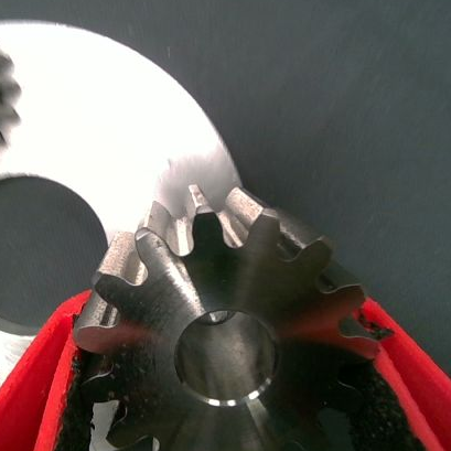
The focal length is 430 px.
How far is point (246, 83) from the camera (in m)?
0.129
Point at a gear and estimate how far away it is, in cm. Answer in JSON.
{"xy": [222, 328], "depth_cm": 8.0}
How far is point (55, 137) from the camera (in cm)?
12.3
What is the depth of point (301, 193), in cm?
13.3
